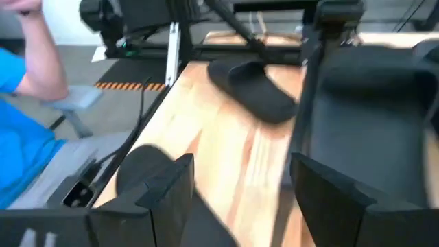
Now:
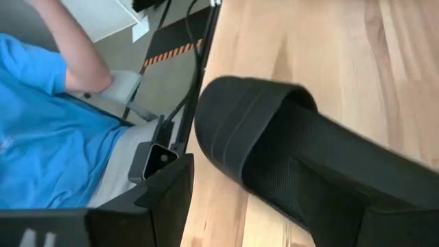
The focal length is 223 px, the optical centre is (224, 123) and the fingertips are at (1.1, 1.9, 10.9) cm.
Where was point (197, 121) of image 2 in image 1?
[119, 172]
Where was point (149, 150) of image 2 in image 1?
[74, 184]
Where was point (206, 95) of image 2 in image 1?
[133, 154]
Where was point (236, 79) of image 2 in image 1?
[156, 152]
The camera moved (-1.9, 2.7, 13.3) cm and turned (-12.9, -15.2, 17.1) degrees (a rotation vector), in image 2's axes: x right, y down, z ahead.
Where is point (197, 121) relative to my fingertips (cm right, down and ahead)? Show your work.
Match in image 1: (119, 172)
Lens distortion: small
With the camera's turn undone = (119, 172) rotated by (12.9, 15.2, -17.1) degrees = (196, 137)
Disparity in y = 137 - 121 = 16 px
Pixels from centre = 137 - 123 = 14 px
Depth = (focal length * move down - pixels from centre * move ahead) / disparity = (223 * 2.7 - 14 * 13.3) / 16 = (602.1 - 186.2) / 16 = 415.9 / 16 = 26.0 cm
Right of the camera ~ -3.0 cm
Down from the camera ~ -0.2 cm
From the fingertips = (right, down, depth) - fingertips = (-3.0, -0.2, 26.0) - (1.1, 1.9, 10.9) = (-4.1, -2.1, 15.1) cm
Between the fingers? no
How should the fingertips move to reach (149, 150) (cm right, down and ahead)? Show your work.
Match in image 1: (74, 184)
Lens distortion: small, but there's too little parallax to triangulate reliably
Estimated depth ~ 24.3 cm
Right of the camera = (x - centre x) * depth / focal length = (149 - 224) * 24.3 / 223 = -8.2 cm
Down from the camera = (y - centre y) * depth / focal length = (150 - 123) * 24.3 / 223 = 2.9 cm
From the fingertips = (right, down, depth) - fingertips = (-8.2, 2.9, 24.3) - (1.1, 1.9, 10.9) = (-9.3, 1.0, 13.4) cm
Between the fingers? no
